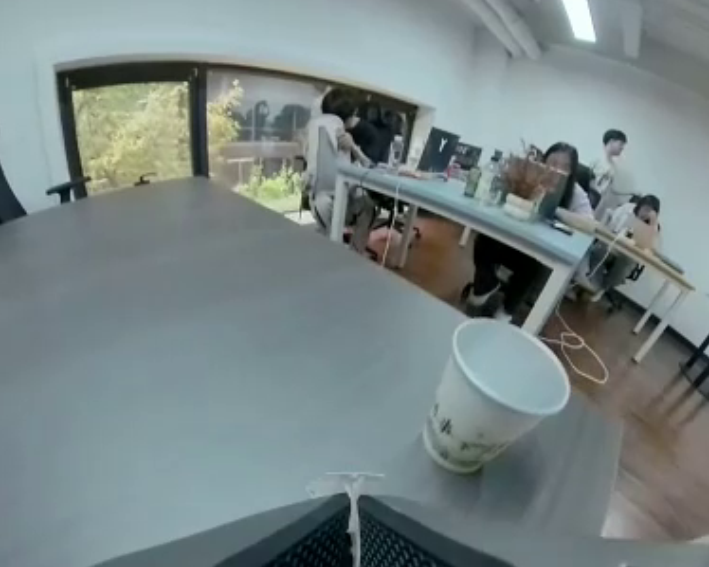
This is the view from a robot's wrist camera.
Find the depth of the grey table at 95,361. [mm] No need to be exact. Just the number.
190

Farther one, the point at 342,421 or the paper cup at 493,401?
point at 342,421

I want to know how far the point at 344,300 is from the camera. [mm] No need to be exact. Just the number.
329

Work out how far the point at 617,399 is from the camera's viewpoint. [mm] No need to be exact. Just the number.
1276

